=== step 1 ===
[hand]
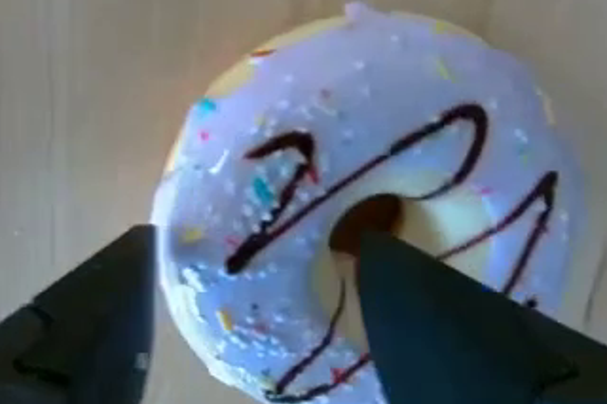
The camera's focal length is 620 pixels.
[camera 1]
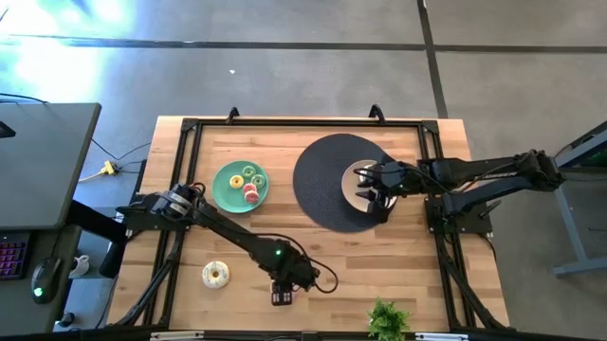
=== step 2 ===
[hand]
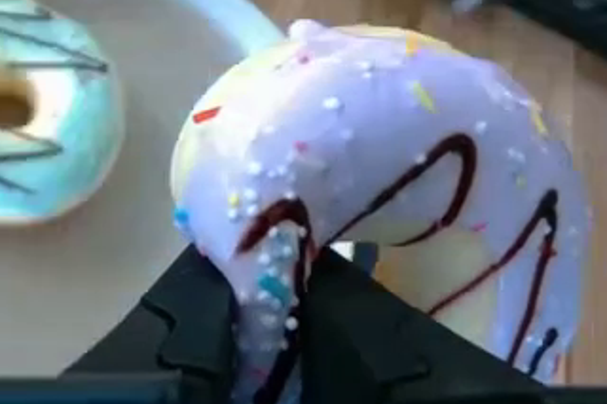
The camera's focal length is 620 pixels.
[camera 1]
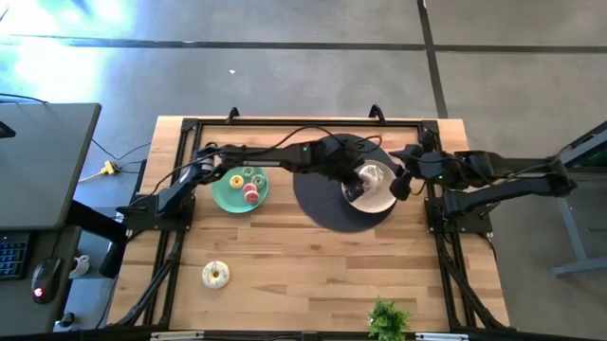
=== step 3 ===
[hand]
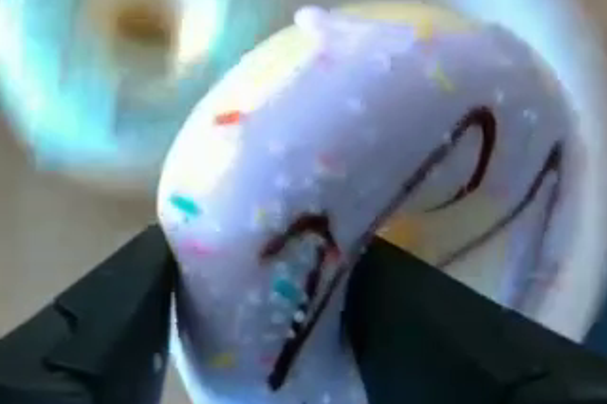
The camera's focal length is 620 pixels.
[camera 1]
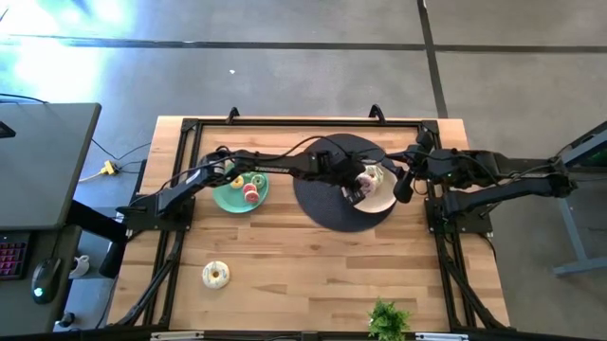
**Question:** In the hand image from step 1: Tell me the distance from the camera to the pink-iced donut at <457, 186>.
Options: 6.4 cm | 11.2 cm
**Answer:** 11.2 cm

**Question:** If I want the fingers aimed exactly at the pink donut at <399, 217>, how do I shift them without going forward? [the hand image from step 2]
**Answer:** right 1.9 cm, then up 1.3 cm

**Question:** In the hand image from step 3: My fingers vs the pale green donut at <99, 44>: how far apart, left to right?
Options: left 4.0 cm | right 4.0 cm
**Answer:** left 4.0 cm

